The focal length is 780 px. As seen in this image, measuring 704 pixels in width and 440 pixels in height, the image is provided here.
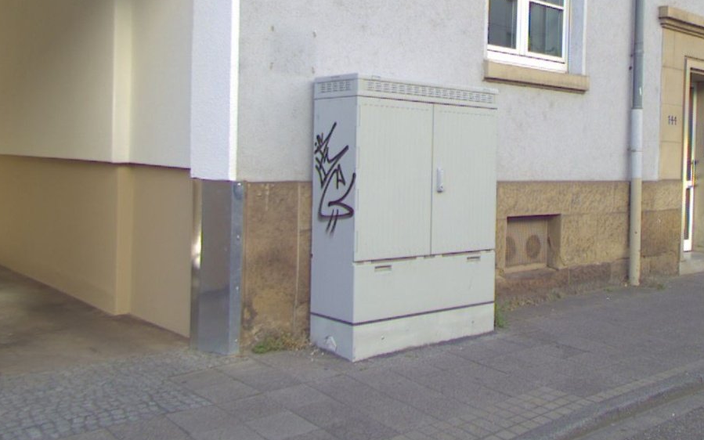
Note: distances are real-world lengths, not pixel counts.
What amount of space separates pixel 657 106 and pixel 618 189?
1193 mm

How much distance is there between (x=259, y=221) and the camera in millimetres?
5279

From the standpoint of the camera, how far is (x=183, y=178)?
5892 millimetres

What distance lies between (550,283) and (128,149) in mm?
3952

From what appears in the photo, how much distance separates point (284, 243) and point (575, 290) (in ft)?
11.2

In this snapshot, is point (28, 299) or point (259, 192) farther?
point (28, 299)

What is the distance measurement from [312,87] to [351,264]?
1.25m

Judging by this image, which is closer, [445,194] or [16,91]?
[445,194]

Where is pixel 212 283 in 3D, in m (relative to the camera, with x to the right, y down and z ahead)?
(-0.91, 0.40, 5.33)

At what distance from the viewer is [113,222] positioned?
6626mm

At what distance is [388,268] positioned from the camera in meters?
5.35

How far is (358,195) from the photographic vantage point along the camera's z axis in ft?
16.8

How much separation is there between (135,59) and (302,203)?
1957 mm

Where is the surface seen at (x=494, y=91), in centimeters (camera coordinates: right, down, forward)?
(111, -95, 588)

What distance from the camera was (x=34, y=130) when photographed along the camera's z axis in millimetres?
7894

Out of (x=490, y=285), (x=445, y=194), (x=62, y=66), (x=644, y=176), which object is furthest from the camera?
(x=644, y=176)

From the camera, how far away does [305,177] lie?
553 centimetres

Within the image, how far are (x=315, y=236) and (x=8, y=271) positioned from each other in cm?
443

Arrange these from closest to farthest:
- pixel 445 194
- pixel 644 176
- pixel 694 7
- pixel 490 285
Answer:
1. pixel 445 194
2. pixel 490 285
3. pixel 644 176
4. pixel 694 7

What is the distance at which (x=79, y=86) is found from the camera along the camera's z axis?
273 inches

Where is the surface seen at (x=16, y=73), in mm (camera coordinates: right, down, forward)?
(-3461, -1479, 8336)

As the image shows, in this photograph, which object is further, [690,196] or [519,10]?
[690,196]

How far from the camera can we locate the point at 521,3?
7.12m
